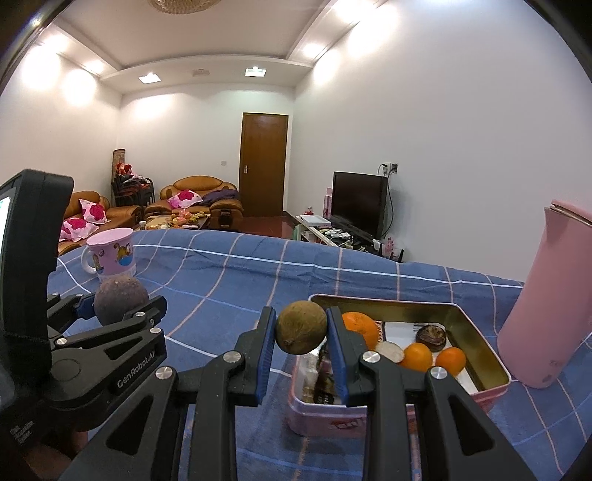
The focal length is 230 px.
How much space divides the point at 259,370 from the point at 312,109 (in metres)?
3.695

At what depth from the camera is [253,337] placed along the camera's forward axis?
9.1 centimetres

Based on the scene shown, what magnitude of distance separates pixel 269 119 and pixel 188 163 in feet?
5.839

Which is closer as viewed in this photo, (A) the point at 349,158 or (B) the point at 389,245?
(B) the point at 389,245

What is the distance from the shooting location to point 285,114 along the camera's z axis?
3.910 metres

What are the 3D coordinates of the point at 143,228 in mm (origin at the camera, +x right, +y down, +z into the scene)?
(-1270, -217, 1543)

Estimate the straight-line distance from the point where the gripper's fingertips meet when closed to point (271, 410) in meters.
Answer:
0.101

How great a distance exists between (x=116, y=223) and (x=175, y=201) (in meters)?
1.024

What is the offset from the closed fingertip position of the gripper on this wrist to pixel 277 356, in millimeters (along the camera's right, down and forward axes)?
(-23, 70, 92)

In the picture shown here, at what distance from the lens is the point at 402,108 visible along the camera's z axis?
50.70 inches

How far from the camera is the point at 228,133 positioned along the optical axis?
3.734 meters

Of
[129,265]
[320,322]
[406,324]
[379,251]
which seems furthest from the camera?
[379,251]

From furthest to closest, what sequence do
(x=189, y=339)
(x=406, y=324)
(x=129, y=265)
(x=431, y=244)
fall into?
(x=431, y=244)
(x=129, y=265)
(x=406, y=324)
(x=189, y=339)

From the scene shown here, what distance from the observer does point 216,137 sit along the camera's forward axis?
3.686 meters

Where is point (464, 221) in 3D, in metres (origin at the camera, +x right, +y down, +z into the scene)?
(0.880, -0.180, 0.963)

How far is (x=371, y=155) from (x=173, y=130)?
371.9 cm

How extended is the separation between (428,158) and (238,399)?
4.999 ft

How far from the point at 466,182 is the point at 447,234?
31.6 cm

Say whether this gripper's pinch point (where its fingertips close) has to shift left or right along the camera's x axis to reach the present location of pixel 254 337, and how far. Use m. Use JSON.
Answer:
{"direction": "left", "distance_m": 0.020}

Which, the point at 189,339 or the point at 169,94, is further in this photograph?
the point at 169,94

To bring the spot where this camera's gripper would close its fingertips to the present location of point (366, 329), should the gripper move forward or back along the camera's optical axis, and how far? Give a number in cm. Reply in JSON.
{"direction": "forward", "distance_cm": 5.7}

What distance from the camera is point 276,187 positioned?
14.365ft

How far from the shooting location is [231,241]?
384 millimetres

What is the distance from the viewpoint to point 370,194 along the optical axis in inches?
61.91

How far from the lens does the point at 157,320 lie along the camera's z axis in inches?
5.40

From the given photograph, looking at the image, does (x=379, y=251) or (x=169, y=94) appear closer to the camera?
(x=379, y=251)

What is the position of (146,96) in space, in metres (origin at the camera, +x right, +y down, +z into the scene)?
(-3.000, -3.119, 2.894)
